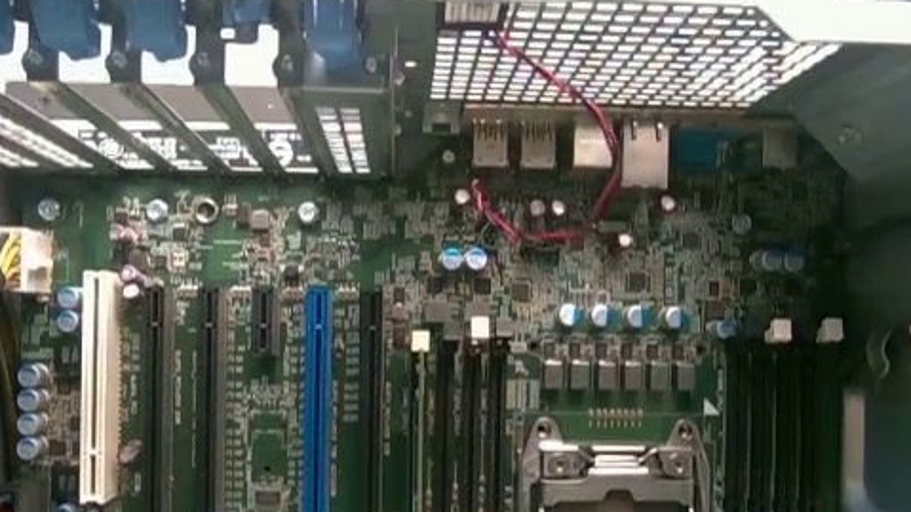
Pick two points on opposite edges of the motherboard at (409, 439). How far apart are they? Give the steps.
True size ~ 30.3 cm
Edge pixels: (32, 470), (798, 408)
Size in pixels = sqrt((798 - 32)**2 + (470 - 408)**2) = 769 px
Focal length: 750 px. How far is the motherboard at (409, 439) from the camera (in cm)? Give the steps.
Depth = focal length * true size / size in pixels = 750 * 30.3 / 769 = 29.6 cm
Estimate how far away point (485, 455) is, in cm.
29.3
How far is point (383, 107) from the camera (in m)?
0.200
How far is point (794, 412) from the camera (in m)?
0.297
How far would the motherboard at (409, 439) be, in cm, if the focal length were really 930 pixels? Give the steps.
Depth = focal length * true size / size in pixels = 930 * 30.3 / 769 = 36.6 cm
